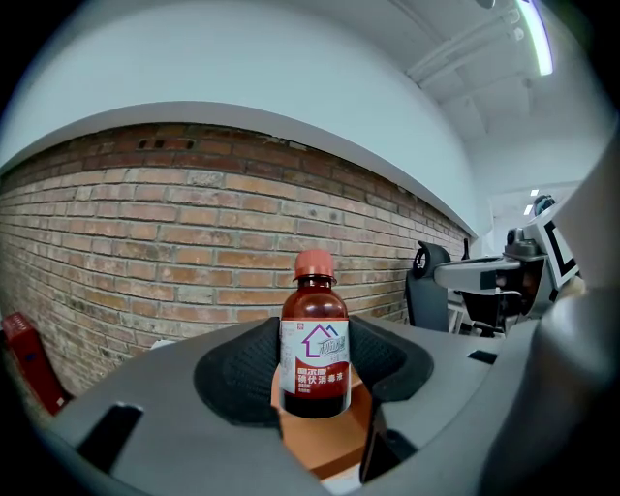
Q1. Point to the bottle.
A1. (316, 349)

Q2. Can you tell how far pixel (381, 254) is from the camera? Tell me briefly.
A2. The range from the camera to pixel (381, 254) is 62.7 centimeters.

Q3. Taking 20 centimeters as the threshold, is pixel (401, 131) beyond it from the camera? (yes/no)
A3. Yes

